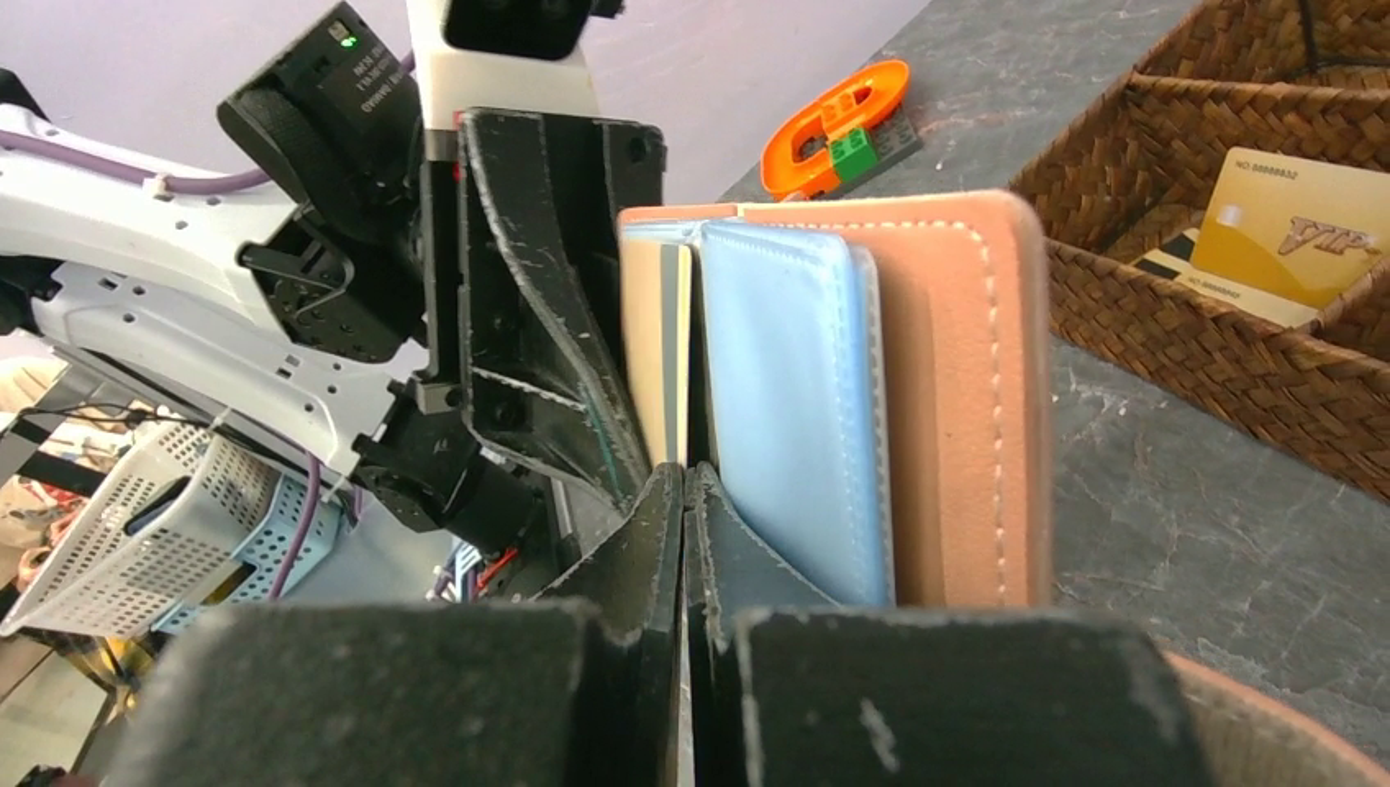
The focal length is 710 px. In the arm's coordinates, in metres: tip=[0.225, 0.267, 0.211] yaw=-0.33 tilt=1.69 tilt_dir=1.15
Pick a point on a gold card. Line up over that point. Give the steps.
Gold card: pixel (1295, 225)
Spot straight below the gripper: (1015, 765)
Offset right in the image ≈ 0.181 m
Offset up in the image ≈ 0.156 m
Image right, in the arm's axes = (cos(yaw), sin(yaw)) = (cos(-0.33), sin(-0.33)) = (0.946, -0.324)
Image up, in the arm's axes = (-sin(yaw), cos(yaw)) = (0.324, 0.946)
Move = offset right · image right + offset up · image up = 0.181 · (0.946, -0.324) + 0.156 · (0.324, 0.946) = (0.222, 0.089) m
Target = tip + move = (0.225, 0.267) + (0.222, 0.089) = (0.447, 0.356) m
Distance to move = √(0.222² + 0.089²) = 0.239 m
Lined up already (within 0.02 m)? 0.239 ≥ 0.02, so no
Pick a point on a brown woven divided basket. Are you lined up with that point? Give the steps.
Brown woven divided basket: pixel (1136, 156)
Spot straight below the gripper: (1015, 765)
Offset right in the image ≈ 0.158 m
Offset up in the image ≈ 0.238 m
Image right, in the arm's axes = (cos(yaw), sin(yaw)) = (cos(-0.33), sin(-0.33)) = (0.946, -0.324)
Image up, in the arm's axes = (-sin(yaw), cos(yaw)) = (0.324, 0.946)
Move = offset right · image right + offset up · image up = 0.158 · (0.946, -0.324) + 0.238 · (0.324, 0.946) = (0.227, 0.174) m
Target = tip + move = (0.225, 0.267) + (0.227, 0.174) = (0.452, 0.441) m
Distance to move = √(0.227² + 0.174²) = 0.286 m
Lined up (within 0.02 m)? 0.286 ≥ 0.02, so no
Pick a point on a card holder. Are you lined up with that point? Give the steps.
Card holder: pixel (818, 451)
Spot straight below the gripper: (1015, 765)
Offset right in the image ≈ 0.036 m (as if seen from straight overhead; perspective puts the point's pixel left of the landing spot)
Offset up in the image ≈ -0.021 m (as if seen from straight overhead; perspective puts the point's pixel above the landing spot)
Image right, in the arm's axes = (cos(yaw), sin(yaw)) = (cos(-0.33), sin(-0.33)) = (0.946, -0.324)
Image up, in the arm's axes = (-sin(yaw), cos(yaw)) = (0.324, 0.946)
Move = offset right · image right + offset up · image up = 0.036 · (0.946, -0.324) + (-0.021) · (0.324, 0.946) = (0.027, -0.032) m
Target = tip + move = (0.225, 0.267) + (0.027, -0.032) = (0.252, 0.235) m
Distance to move = √(0.027² + (-0.032)²) = 0.042 m
Lined up (within 0.02 m)? 0.042 ≥ 0.02, so no
